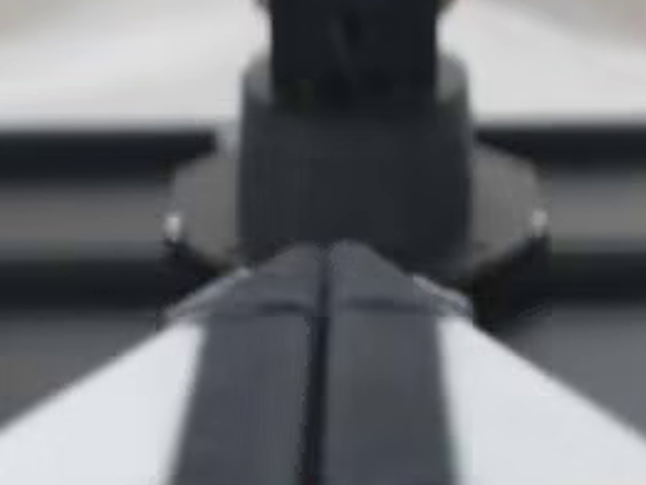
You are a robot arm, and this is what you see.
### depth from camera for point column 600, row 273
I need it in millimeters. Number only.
832

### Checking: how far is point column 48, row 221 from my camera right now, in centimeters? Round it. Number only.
93

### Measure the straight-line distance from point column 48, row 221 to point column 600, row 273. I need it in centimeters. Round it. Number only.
33

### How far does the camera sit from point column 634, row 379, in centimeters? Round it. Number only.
74

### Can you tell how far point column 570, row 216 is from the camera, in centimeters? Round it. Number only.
93

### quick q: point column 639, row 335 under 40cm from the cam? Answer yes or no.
No.

